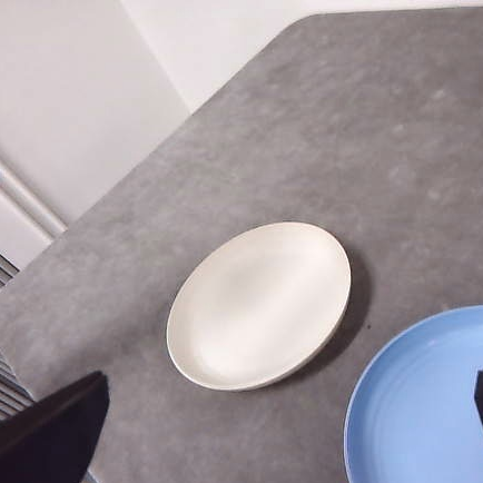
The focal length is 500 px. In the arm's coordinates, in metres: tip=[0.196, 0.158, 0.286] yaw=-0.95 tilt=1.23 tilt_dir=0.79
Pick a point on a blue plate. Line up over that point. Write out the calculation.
Blue plate: pixel (429, 423)
Where the gripper would land: below the image
Offset right in the image ≈ -0.005 m
Offset up in the image ≈ 0.120 m
Image right, in the arm's axes = (cos(yaw), sin(yaw)) = (cos(-0.95), sin(-0.95)) = (0.582, -0.813)
Image up, in the arm's axes = (-sin(yaw), cos(yaw)) = (0.813, 0.582)
Move = offset right × image right + offset up × image up = -0.005 × (0.582, -0.813) + 0.120 × (0.813, 0.582) = (0.095, 0.074) m
Target = tip + move = (0.196, 0.158) + (0.095, 0.074) = (0.291, 0.232) m
Length of the move = √(0.095² + 0.074²) = 0.120 m
Already lined up (within 0.02 m)? 0.120 ≥ 0.02, so no
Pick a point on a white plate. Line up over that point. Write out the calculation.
White plate: pixel (262, 304)
Where the gripper would land: below the image
Offset right in the image ≈ -0.141 m
Offset up in the image ≈ 0.273 m
Image right, in the arm's axes = (cos(yaw), sin(yaw)) = (cos(-0.95), sin(-0.95)) = (0.582, -0.813)
Image up, in the arm's axes = (-sin(yaw), cos(yaw)) = (0.813, 0.582)
Move = offset right × image right + offset up × image up = -0.141 × (0.582, -0.813) + 0.273 × (0.813, 0.582) = (0.140, 0.274) m
Target = tip + move = (0.196, 0.158) + (0.140, 0.274) = (0.336, 0.432) m
Length of the move = √(0.140² + 0.274²) = 0.308 m
Already lined up (within 0.02 m)? 0.308 ≥ 0.02, so no
